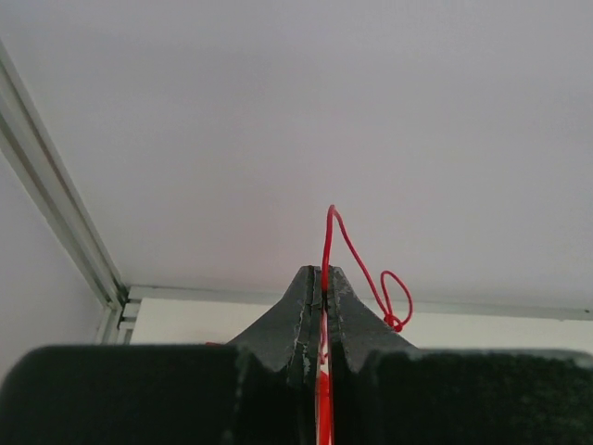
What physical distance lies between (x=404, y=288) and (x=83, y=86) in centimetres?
48.5

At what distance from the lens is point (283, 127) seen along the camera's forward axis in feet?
1.286

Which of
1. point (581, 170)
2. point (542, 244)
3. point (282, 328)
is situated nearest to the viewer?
point (282, 328)

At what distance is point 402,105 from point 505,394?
0.365 m

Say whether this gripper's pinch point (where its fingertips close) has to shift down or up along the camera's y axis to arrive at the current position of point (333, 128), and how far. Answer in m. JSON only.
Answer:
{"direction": "up", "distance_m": 0.112}

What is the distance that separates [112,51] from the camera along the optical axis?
1.116 feet

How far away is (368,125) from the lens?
383 mm

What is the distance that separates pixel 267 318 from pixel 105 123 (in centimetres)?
37.3

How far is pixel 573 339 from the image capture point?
25.22 inches

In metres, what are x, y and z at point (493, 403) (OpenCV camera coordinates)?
(0.015, 0.014, 0.028)

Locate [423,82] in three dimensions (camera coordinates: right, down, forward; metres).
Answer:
(0.112, -0.123, 0.342)

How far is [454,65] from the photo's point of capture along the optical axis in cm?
32.8

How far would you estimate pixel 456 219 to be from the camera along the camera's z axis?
19.31 inches

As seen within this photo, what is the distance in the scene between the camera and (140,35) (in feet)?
1.076

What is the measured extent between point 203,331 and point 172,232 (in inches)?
6.42

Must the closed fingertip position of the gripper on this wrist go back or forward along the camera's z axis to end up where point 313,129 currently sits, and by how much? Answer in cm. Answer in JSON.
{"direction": "forward", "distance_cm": 24.3}

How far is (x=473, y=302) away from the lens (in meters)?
0.667

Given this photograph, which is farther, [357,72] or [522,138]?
[522,138]

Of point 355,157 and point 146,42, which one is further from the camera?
point 355,157

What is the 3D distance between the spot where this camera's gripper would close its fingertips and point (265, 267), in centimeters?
45.0

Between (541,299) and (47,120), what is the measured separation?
0.746 metres

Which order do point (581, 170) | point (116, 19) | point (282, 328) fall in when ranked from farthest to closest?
point (581, 170), point (116, 19), point (282, 328)

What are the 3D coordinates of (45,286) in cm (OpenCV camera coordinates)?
(-29.1, 7.5, 48.7)

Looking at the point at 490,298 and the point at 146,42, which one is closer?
the point at 146,42

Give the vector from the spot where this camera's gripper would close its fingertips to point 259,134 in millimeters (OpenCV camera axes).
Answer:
(-47, -107, 252)

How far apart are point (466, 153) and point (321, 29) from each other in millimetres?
199

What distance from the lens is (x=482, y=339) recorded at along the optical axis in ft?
2.055
